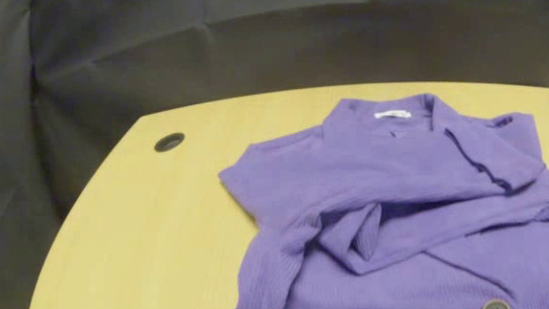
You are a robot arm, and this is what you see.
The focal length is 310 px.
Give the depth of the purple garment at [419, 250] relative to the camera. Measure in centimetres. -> It's roughly 21.2 centimetres from the lens.
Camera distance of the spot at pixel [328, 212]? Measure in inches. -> Depth: 9.4 inches.
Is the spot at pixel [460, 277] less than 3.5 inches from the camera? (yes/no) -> no
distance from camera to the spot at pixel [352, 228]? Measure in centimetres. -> Its depth is about 22.8 centimetres.
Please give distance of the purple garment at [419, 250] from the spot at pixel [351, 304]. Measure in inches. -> Looks like 3.0 inches.
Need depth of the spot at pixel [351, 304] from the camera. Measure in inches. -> Roughly 7.5 inches.
